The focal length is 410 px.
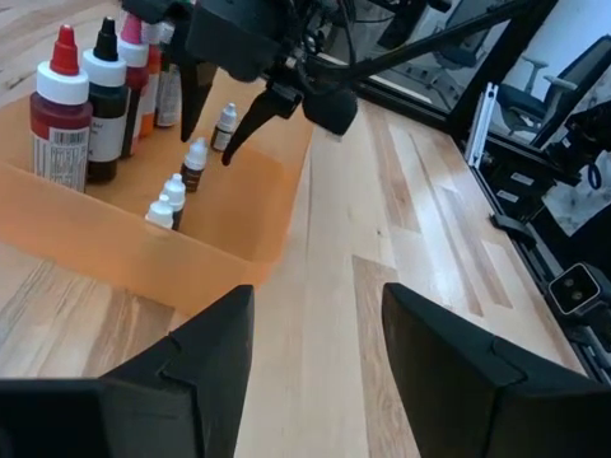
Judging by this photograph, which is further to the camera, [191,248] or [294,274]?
[294,274]

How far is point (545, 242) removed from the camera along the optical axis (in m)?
2.662

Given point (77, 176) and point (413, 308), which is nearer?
point (413, 308)

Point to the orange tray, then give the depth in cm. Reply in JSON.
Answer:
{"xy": [129, 261], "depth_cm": 23.9}

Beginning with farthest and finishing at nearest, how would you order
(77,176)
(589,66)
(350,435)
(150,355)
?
1. (589,66)
2. (77,176)
3. (350,435)
4. (150,355)

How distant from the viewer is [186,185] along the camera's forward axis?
0.351 meters

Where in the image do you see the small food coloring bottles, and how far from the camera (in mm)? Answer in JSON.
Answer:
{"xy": [195, 166], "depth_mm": 341}

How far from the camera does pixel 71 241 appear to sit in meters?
0.235

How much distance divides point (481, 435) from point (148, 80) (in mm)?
336

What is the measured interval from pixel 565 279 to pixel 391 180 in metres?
0.222

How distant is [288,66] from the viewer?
31.0 centimetres

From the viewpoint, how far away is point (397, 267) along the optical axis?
0.400m

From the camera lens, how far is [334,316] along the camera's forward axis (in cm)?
31.8

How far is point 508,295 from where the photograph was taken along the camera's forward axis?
17.40 inches

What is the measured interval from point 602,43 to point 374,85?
3005 millimetres

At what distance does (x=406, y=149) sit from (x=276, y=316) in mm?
432

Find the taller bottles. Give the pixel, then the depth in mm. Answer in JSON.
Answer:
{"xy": [63, 108], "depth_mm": 235}

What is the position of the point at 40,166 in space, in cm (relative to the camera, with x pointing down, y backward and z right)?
(-4.1, -25.5, -17.0)

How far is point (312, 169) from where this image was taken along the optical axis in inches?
18.85

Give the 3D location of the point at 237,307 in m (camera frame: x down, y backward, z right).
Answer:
(0.017, -0.089, -0.015)
